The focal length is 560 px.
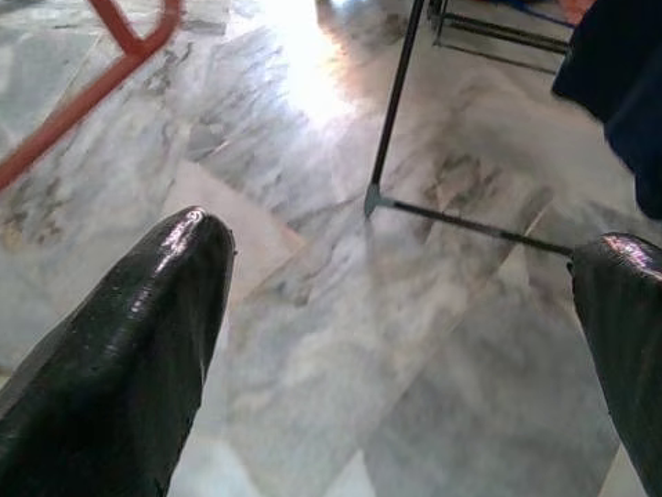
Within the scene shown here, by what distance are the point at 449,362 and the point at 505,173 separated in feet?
1.63

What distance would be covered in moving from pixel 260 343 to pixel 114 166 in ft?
1.61

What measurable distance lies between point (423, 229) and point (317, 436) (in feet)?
1.47

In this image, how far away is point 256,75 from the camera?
53.09 inches

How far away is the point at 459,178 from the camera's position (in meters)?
1.18

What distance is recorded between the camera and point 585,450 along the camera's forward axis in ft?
2.74

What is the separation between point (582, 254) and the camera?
10.0 cm

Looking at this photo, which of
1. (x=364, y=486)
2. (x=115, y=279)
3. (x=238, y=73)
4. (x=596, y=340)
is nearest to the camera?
(x=115, y=279)

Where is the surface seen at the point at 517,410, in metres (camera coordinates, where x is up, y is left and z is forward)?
(-0.247, -0.285, 0.861)

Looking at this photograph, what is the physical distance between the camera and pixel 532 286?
3.317 feet

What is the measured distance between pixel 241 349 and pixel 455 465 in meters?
0.36

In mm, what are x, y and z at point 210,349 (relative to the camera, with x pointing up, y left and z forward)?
(-17, 20, 97)

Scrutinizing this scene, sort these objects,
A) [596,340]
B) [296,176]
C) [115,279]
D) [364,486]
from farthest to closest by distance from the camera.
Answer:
[296,176] > [364,486] > [596,340] > [115,279]

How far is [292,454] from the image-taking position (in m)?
0.80

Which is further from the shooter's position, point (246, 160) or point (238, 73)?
point (238, 73)

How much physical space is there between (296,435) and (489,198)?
2.063 ft

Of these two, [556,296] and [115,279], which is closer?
[115,279]

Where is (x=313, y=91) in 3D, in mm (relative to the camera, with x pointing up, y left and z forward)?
(374, 43, 1324)

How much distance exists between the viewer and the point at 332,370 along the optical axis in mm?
876

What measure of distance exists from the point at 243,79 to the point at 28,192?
1.770 ft

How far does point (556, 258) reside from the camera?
3.466ft

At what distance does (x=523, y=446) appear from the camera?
82.9 cm

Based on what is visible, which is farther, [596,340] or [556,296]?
[556,296]
